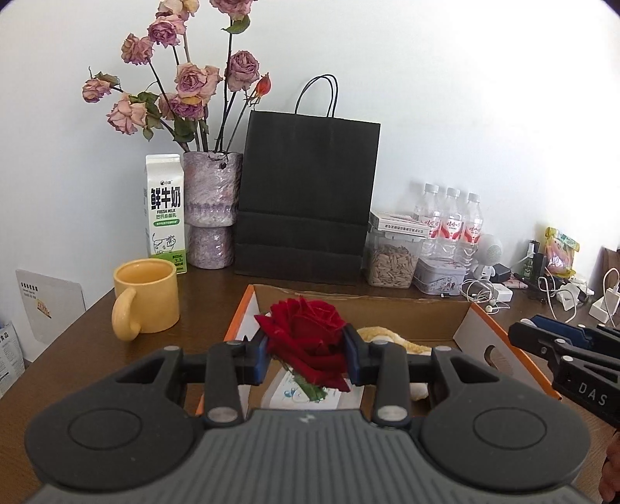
From the camera, how far is the spot at pixel (x=514, y=113)? No need to be exact.

57 centimetres

Give me the range from the camera to the spot at pixel (x=523, y=135). No need to be exact.

59 centimetres

Between the spot at pixel (x=339, y=100) and the spot at pixel (x=179, y=378), which is further from where the shot was taken?

the spot at pixel (x=339, y=100)

How far away from the viewer does the spot at pixel (x=68, y=166) sit? No need to be exact.

59 centimetres

